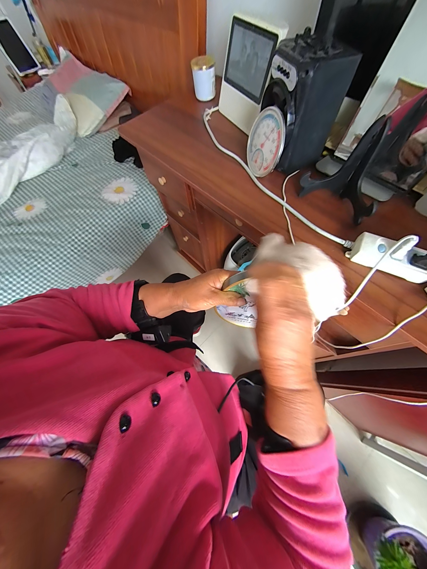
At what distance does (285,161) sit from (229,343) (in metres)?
0.81

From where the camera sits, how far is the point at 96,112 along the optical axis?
1.01 m

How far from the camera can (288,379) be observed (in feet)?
0.71

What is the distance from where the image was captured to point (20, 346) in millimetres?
190

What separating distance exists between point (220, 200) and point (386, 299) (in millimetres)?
382

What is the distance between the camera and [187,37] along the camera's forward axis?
0.71 meters

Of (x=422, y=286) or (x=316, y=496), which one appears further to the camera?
(x=422, y=286)

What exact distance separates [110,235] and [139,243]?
0.15 metres

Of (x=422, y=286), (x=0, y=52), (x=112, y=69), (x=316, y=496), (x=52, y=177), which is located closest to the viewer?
(x=316, y=496)

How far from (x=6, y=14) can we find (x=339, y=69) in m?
2.21

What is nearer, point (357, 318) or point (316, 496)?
point (316, 496)

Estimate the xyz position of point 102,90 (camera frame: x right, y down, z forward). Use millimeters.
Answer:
(-559, -975, 988)

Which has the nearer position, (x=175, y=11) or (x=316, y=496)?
(x=316, y=496)

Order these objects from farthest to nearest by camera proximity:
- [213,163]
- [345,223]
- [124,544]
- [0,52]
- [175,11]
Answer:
[0,52]
[175,11]
[213,163]
[345,223]
[124,544]

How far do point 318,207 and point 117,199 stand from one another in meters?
0.78

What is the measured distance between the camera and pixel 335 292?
28.9cm

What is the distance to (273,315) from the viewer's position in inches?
8.34

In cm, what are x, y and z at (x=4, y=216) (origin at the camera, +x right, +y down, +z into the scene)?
(-90.5, -29.3, 85.2)

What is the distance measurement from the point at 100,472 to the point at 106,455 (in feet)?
0.03

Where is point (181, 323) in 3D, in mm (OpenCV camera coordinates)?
(-153, 185, 924)

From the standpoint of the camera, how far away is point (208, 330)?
40.73 inches

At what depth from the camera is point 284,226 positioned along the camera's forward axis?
41.1cm

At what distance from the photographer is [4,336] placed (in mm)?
182
